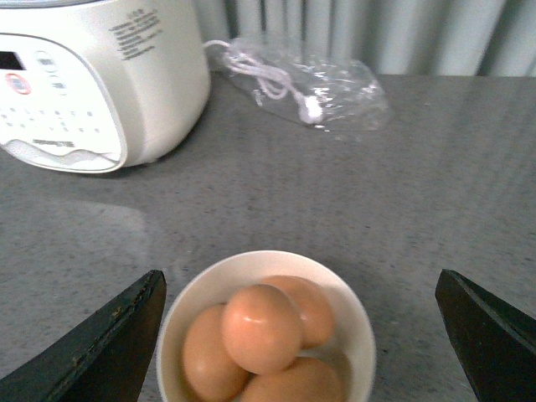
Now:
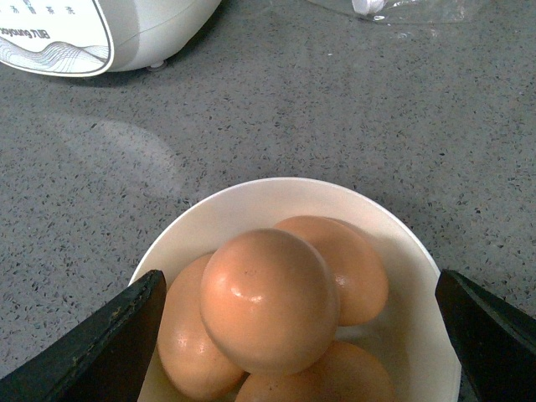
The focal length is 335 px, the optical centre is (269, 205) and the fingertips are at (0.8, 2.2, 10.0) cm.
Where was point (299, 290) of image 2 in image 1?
[282, 316]
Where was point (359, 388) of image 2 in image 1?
[319, 381]
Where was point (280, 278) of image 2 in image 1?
[272, 310]
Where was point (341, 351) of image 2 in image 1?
[306, 361]
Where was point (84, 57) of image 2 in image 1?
[99, 160]
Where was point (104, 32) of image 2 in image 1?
[120, 144]
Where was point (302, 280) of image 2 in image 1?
[284, 312]
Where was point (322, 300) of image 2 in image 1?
[295, 326]
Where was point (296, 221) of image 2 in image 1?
[274, 279]
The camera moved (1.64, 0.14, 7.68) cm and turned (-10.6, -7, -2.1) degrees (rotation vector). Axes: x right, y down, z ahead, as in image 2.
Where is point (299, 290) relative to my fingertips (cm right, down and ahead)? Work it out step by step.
Match in image 1: (282, 316)
Lens distortion: small
With the camera's turn undone = (282, 316) rotated by (10.6, 7, 2.1) degrees = (319, 252)
Shift in y = 252 - 290 = -38 px
Pixels from centre = 252 - 205 = 47 px
Depth = (focal length * move down - pixels from centre * move ahead) / shift = (335 * 0.14 - 47 * 7.68) / (-38) = (46.9 - 360.96) / (-38) = -314.06 / (-38) = 8.3 cm
Right of the camera = (x - centre x) * depth / focal length = (299 - 269) * 8.3 / 335 = 0.7 cm
Down from the camera = (y - centre y) * depth / focal length = (290 - 205) * 8.3 / 335 = 2.1 cm
Offset = (right, down, depth) - fingertips = (0.7, 2.1, 8.3) - (0.8, 2.2, 10.0) = (-0.1, -0.1, -1.7) cm
If I closed now, would that point be between the fingertips? maybe
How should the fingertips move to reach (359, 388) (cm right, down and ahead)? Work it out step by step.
Match in image 1: (319, 381)
Lens distortion: small
With the camera's turn undone = (319, 381) rotated by (10.6, 7, 2.1) degrees = (351, 314)
Shift in y = 314 - 388 = -74 px
Pixels from centre = 314 - 205 = 109 px
Depth = (focal length * move down - pixels from centre * move ahead) / shift = (335 * 0.14 - 109 * 7.68) / (-74) = (46.9 - 837.12) / (-74) = -790.22 / (-74) = 10.7 cm
Right of the camera = (x - centre x) * depth / focal length = (359 - 269) * 10.7 / 335 = 2.9 cm
Down from the camera = (y - centre y) * depth / focal length = (388 - 205) * 10.7 / 335 = 5.8 cm
Offset = (right, down, depth) - fingertips = (2.9, 5.8, 10.7) - (0.8, 2.2, 10.0) = (2.1, 3.6, 0.7) cm
If I closed now, would that point be between the fingertips? no
